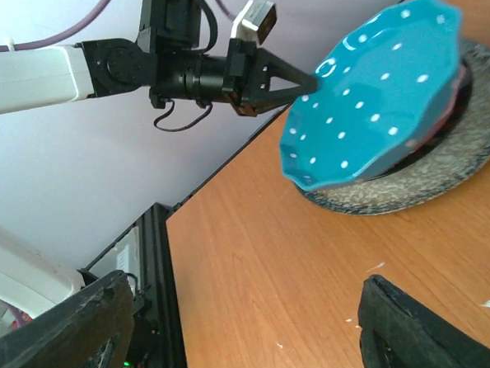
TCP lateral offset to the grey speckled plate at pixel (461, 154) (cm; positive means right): 21.6
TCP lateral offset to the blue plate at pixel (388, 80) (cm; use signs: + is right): 12.7
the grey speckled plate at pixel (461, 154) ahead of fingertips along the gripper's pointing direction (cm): 22.7
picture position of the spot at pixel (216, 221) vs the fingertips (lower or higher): higher
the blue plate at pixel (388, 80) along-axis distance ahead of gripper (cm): 22.9
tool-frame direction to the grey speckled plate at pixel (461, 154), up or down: down
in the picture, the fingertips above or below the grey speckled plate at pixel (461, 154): below
